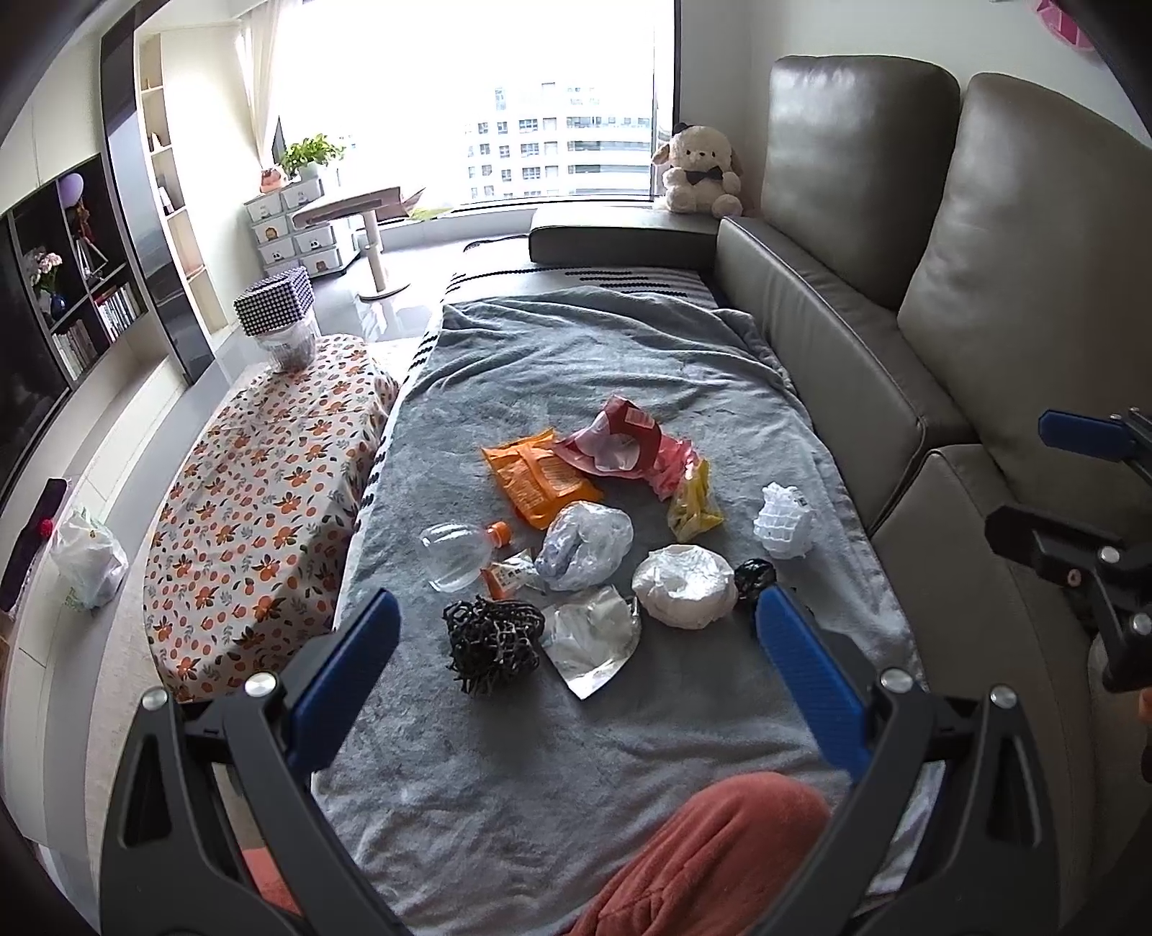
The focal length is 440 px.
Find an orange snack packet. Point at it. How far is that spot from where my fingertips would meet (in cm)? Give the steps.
Where the fingertips would meet: at (578, 583), depth ~ 13.1 cm
Orange snack packet: at (538, 482), depth ~ 60.6 cm
Forward = object depth - fingertip depth = 60.6 - 13.1 = 47.5 cm
Right of the fingertips ~ -5.6 cm
Down from the fingertips ~ -1.5 cm
Straight-line distance = sqrt(forward**2 + right**2 + down**2) = sqrt(47.5**2 + (-5.6)**2 + (-1.5)**2) = 47.9 cm
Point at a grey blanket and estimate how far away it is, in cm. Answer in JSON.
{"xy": [489, 817], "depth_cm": 34.8}
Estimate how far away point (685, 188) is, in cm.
122.1
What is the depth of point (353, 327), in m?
2.005
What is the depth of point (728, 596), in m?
0.468
